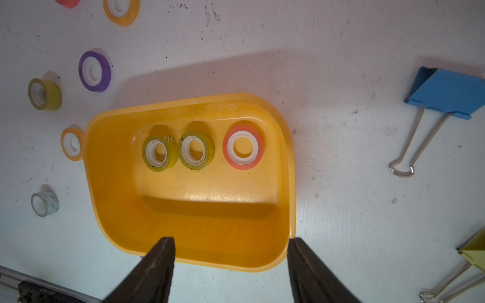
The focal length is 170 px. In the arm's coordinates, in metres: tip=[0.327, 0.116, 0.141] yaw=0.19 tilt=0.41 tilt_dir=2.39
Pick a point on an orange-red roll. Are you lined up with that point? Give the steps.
Orange-red roll: at (243, 166)
Going straight down, the gripper lands at: (262, 179)
Error right in the picture ≈ -0.024 m
Error up in the picture ≈ 0.017 m
Picture right, in the arm's axes = (cos(yaw), sin(yaw)) = (cos(0.19), sin(0.19)) = (0.982, 0.189)
Picture up, in the arm's axes = (-sin(yaw), cos(yaw)) = (-0.189, 0.982)
Move = error right * picture right + error up * picture up = -0.024 * (0.982, 0.189) + 0.017 * (-0.189, 0.982) = (-0.027, 0.012) m
Goal = tip + move = (0.327, 0.116) + (-0.027, 0.012) = (0.300, 0.128) m
Length of the move = sqrt((-0.027)^2 + 0.012^2) = 0.030 m
Lined up (within 0.02 m)? 0.030 >= 0.02, so no
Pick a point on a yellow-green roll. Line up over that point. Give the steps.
Yellow-green roll: at (170, 157)
Going straight down, the gripper lands at: (262, 179)
Error right in the picture ≈ -0.123 m
Error up in the picture ≈ 0.025 m
Picture right, in the arm's axes = (cos(yaw), sin(yaw)) = (cos(0.19), sin(0.19)) = (0.982, 0.189)
Picture up, in the arm's axes = (-sin(yaw), cos(yaw)) = (-0.189, 0.982)
Move = error right * picture right + error up * picture up = -0.123 * (0.982, 0.189) + 0.025 * (-0.189, 0.982) = (-0.126, 0.001) m
Goal = tip + move = (0.327, 0.116) + (-0.126, 0.001) = (0.201, 0.117) m
Length of the move = sqrt((-0.126)^2 + 0.001^2) = 0.126 m
Lined up already (within 0.02 m)? 0.126 >= 0.02, so no
